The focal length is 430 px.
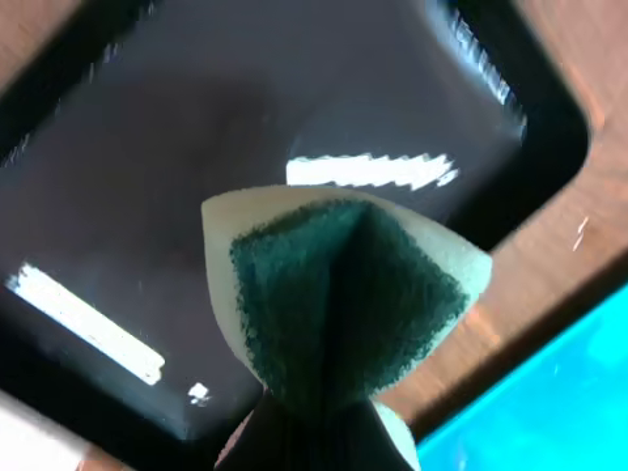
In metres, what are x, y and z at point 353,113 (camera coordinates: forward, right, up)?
(0.209, 0.020, 0.060)

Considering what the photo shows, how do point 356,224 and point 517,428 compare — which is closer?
point 356,224

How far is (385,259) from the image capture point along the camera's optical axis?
0.070 m

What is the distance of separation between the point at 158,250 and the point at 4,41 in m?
0.111

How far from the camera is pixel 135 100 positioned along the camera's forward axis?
0.629 feet

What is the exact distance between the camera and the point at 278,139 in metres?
0.207

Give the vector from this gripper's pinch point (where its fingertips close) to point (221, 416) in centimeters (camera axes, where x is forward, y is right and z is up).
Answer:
(15.4, -5.3, -7.3)

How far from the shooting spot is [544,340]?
0.897ft

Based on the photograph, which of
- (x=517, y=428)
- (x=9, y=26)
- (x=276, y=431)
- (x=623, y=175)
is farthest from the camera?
(x=517, y=428)

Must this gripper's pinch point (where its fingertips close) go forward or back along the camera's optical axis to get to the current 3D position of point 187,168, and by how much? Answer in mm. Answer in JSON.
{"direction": "forward", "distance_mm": 109}

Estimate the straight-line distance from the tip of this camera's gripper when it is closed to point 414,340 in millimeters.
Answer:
35

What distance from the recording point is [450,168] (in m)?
0.224

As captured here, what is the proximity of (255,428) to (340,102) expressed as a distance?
0.561ft

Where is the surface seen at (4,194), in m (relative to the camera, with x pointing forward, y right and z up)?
(0.193, -0.142, 0.019)

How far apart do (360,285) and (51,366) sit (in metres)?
0.218

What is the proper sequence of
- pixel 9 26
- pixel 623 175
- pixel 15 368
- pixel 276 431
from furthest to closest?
1. pixel 623 175
2. pixel 15 368
3. pixel 9 26
4. pixel 276 431

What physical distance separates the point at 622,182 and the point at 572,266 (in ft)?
0.184

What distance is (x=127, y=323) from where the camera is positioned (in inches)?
8.75

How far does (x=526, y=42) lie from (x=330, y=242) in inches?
7.61

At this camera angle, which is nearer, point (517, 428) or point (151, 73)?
point (151, 73)

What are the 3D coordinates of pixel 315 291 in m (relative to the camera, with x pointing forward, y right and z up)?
(0.070, 0.000, -0.009)

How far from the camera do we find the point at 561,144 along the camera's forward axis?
0.198m

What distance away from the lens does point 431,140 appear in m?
0.218

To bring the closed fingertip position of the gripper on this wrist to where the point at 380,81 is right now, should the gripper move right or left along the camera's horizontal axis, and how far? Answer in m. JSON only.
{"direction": "right", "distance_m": 0.033}

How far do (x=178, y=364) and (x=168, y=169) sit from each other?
108mm

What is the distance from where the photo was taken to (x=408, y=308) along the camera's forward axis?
0.069 metres

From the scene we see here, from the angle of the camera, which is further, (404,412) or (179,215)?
(404,412)
